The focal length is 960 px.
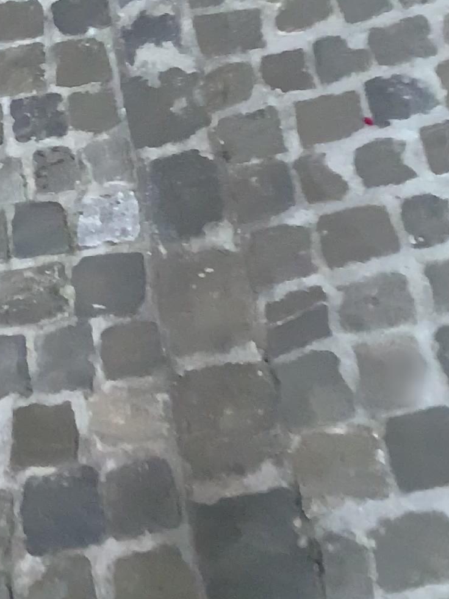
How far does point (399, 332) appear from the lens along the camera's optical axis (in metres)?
1.24

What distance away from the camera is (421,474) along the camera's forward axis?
1.16 meters

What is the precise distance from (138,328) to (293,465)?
0.91 ft

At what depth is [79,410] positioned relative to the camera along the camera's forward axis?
1245 mm

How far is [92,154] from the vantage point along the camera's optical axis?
4.70 ft

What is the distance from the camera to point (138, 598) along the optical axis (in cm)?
114

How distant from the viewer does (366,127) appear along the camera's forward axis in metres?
1.39

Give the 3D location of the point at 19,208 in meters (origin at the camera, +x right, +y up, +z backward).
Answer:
(-0.30, 0.13, -1.39)

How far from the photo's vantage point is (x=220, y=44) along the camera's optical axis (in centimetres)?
150

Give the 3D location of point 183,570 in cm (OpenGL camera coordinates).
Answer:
(-5, -31, -114)

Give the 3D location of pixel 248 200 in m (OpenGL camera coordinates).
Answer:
(0.03, 0.14, -1.37)

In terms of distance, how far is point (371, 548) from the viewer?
1.13m

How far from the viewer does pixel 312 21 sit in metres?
1.49

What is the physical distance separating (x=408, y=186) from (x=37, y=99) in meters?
0.59
